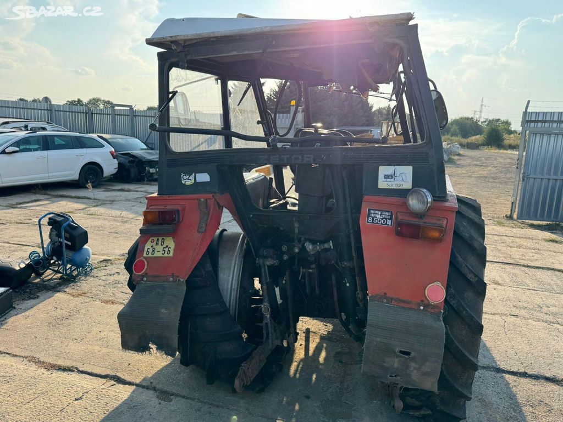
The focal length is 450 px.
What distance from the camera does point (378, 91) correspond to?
348 cm

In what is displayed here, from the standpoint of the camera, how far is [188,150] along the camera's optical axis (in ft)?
10.2

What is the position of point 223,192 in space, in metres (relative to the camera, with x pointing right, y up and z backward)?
(-0.38, 0.12, -2.96)

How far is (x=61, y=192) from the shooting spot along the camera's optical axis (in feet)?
35.8

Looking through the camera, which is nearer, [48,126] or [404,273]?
[404,273]

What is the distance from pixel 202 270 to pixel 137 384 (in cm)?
96

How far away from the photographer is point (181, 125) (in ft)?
10.4

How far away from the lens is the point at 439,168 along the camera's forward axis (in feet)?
7.95

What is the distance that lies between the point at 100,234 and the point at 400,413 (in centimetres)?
563

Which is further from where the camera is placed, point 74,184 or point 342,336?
point 74,184

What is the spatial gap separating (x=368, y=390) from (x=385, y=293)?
3.30 ft

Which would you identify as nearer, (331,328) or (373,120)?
(331,328)

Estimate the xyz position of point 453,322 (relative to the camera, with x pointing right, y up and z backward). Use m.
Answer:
(0.94, -0.61, -2.45)

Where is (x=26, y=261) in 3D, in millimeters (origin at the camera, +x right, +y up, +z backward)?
(-2690, -537, -4758)

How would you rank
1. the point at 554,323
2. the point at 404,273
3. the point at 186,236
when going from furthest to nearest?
the point at 554,323
the point at 186,236
the point at 404,273

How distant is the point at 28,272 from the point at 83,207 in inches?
188

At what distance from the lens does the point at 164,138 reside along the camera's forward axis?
9.87ft

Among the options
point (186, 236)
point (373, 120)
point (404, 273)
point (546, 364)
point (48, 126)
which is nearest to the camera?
point (404, 273)

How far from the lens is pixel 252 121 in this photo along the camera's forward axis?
4.16 m

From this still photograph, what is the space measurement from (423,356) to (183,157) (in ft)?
6.15

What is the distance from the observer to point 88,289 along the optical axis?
470 cm

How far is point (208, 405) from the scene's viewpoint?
2.85 metres

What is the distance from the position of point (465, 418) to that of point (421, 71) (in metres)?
1.93
